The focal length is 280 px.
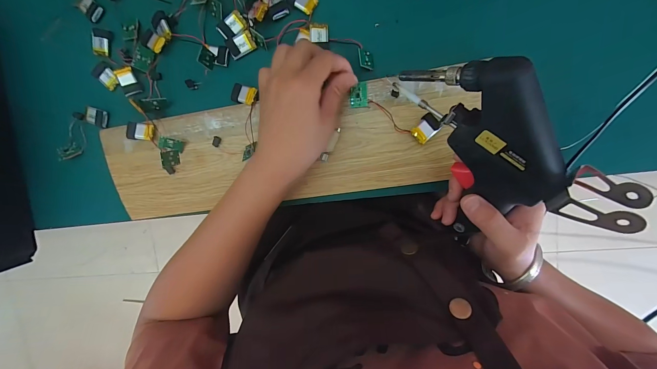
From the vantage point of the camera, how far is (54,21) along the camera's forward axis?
339 mm

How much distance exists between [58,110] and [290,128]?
330mm

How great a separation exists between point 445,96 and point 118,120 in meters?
0.40

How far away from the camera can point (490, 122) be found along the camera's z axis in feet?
0.64

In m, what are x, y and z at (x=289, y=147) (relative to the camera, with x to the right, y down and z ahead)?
(-0.035, -0.034, 0.254)

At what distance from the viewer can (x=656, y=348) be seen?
0.28m

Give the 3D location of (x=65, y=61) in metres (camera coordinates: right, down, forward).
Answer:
(-0.321, -0.150, 0.342)

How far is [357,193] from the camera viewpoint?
0.33 meters

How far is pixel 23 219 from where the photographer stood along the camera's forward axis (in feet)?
1.21

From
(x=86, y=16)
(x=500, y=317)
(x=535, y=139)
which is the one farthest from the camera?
(x=86, y=16)

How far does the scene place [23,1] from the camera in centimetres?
34.0

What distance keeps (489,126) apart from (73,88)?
464 mm

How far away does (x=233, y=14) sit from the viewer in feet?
1.03

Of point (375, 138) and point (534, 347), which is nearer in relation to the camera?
point (534, 347)

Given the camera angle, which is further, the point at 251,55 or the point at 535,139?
the point at 251,55

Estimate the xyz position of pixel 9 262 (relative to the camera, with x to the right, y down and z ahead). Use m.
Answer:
(-0.402, 0.098, 0.353)

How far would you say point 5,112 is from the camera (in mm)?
358

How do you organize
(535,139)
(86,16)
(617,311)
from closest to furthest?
1. (535,139)
2. (617,311)
3. (86,16)

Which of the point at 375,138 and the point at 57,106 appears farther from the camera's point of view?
the point at 57,106

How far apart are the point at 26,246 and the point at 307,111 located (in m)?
0.43

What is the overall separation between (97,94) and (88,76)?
0.073 feet

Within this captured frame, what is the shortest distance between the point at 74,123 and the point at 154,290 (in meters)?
0.25

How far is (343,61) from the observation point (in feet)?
0.88
